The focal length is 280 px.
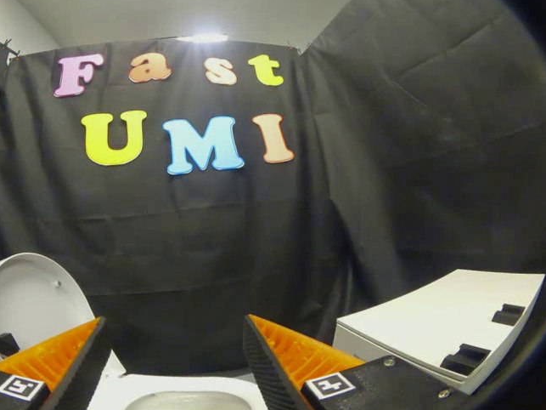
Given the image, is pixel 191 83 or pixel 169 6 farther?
pixel 169 6

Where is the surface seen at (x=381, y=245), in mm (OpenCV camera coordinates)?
(438, 173, 1032)

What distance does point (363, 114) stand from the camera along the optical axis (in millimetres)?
1235

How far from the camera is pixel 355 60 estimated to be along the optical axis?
4.189 ft

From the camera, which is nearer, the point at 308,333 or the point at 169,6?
the point at 308,333

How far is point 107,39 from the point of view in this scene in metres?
2.351

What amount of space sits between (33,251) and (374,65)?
1853 mm

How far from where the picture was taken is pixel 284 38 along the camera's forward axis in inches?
108.77

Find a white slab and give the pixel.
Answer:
[437, 330]

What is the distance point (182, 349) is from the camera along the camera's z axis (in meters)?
1.008

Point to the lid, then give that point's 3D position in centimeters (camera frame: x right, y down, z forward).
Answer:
(31, 303), at (-42.0, 21.8, 33.5)

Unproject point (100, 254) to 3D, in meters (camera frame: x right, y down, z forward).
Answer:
(-0.680, 0.239, 0.948)

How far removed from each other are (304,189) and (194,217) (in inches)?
22.39

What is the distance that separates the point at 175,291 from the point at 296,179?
0.823 meters

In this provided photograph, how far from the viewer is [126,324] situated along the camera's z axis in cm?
93.1

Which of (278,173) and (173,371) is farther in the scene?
(278,173)

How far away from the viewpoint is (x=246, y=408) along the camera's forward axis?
39.2cm

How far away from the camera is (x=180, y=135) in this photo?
1.194 meters

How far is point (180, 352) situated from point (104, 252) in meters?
0.604
